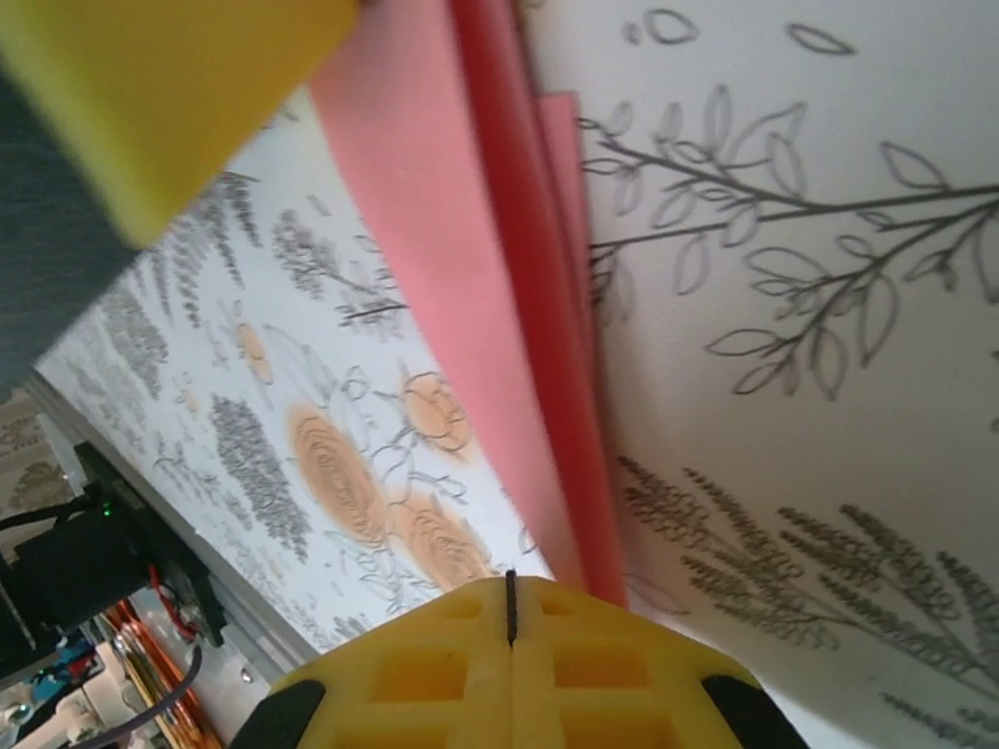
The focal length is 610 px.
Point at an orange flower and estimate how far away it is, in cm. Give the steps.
Position in the image: (334, 468)
Edge pixels: (290, 413), (384, 538)
Apparent size = √((384 − 290)² + (538 − 413)²) = 156 px
Physical size ≈ 4.2 cm
Depth = focal length × physical size ÷ apparent size = 610 × 4.2 ÷ 156 = 16.4 cm
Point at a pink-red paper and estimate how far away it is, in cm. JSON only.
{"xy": [425, 102], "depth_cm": 7.6}
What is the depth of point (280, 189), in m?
0.120
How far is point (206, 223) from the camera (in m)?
0.149
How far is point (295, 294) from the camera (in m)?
0.133
